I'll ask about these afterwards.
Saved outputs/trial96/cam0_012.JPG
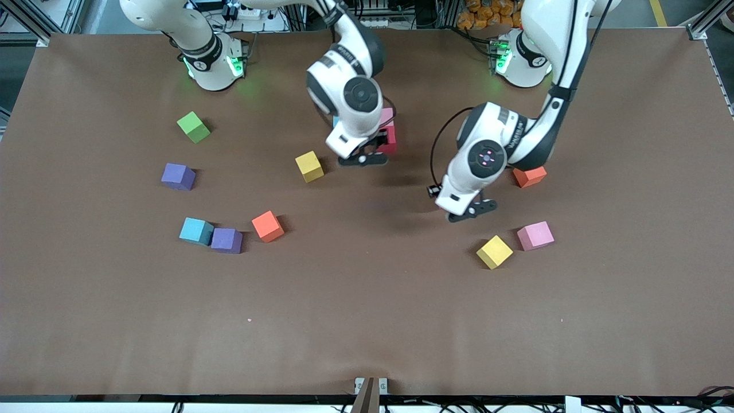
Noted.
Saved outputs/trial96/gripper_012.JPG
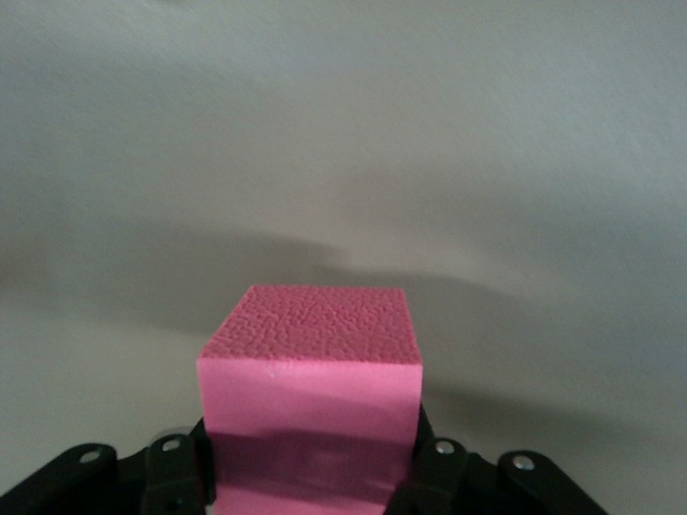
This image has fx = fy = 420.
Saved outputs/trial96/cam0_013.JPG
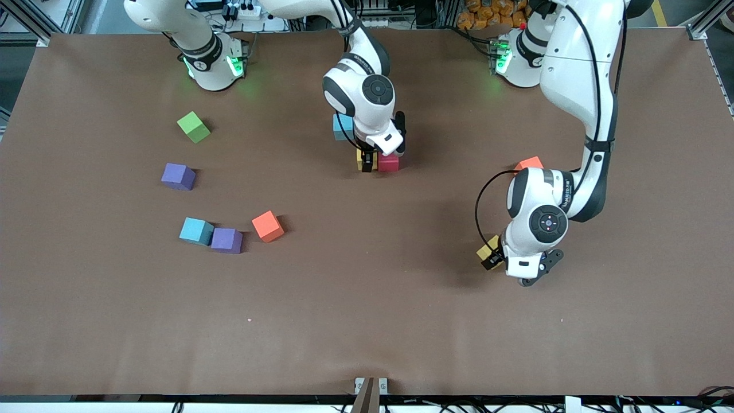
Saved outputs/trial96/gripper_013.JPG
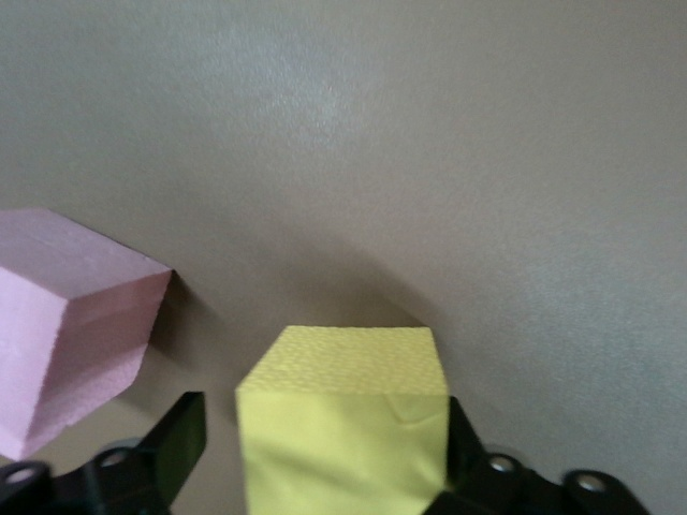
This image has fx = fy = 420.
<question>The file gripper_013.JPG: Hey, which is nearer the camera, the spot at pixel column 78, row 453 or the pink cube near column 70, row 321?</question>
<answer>the pink cube near column 70, row 321</answer>
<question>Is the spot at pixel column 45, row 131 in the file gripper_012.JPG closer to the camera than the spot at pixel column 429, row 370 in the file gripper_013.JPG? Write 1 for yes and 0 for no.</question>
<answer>0</answer>
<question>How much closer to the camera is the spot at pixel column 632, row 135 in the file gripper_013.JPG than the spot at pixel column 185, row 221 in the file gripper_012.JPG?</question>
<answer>0.067 m</answer>
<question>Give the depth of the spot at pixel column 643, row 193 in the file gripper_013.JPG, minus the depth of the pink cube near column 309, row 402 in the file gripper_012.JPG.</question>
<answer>0.046 m</answer>
